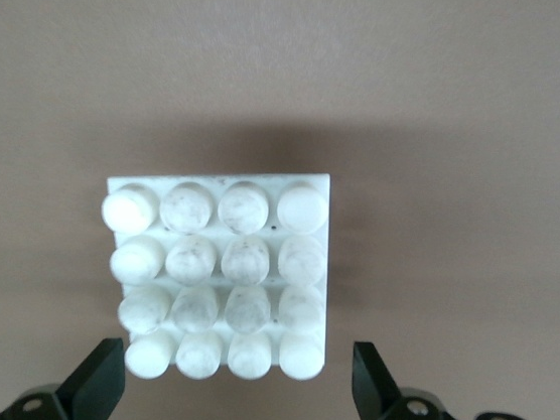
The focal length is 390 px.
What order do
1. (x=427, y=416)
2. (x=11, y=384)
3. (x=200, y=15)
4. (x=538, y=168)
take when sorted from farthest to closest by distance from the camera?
(x=11, y=384), (x=538, y=168), (x=200, y=15), (x=427, y=416)

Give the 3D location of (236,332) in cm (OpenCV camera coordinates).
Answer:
(-2.8, 7.8, 24.7)

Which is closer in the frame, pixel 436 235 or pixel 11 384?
pixel 436 235

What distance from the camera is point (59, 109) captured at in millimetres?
215

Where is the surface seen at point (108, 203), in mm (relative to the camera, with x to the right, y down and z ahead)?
(-93, -3, 207)

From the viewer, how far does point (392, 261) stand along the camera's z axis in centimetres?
24.3

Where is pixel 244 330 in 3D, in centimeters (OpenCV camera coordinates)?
(-2.1, 7.2, 23.1)

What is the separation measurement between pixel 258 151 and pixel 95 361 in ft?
0.446

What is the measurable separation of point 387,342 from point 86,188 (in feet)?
0.704

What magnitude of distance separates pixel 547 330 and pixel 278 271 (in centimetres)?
18.0

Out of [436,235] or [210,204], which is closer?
[210,204]

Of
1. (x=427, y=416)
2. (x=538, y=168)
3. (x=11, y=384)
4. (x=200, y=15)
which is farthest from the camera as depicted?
(x=11, y=384)

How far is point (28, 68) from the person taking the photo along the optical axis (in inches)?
8.20

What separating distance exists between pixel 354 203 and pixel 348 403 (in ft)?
0.477

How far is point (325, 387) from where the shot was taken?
0.271 meters

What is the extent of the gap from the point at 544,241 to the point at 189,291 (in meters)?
0.215

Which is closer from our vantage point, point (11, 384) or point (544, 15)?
point (544, 15)

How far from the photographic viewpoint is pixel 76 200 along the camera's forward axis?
0.758 feet

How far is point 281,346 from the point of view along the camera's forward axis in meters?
0.242

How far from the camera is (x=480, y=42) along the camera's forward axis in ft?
0.676

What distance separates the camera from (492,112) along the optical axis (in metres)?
0.216

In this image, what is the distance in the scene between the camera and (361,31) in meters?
0.204

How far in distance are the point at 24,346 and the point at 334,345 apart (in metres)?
0.212
